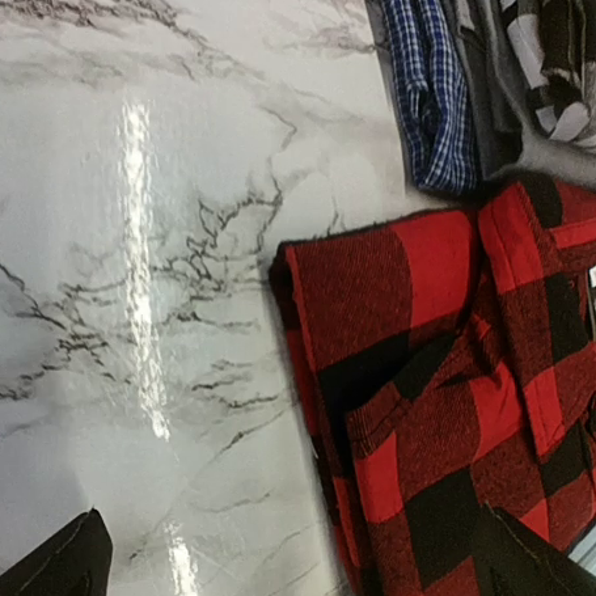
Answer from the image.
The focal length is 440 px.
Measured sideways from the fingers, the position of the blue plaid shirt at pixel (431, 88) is 59 millimeters right.
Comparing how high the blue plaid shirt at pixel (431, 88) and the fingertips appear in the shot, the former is higher.
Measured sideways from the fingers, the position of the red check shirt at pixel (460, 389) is 62 millimeters right.
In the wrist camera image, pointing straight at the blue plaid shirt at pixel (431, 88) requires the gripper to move up.
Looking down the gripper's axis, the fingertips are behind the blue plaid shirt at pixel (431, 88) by 125 millimeters.
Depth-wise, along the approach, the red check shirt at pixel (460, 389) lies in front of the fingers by 63 millimeters.
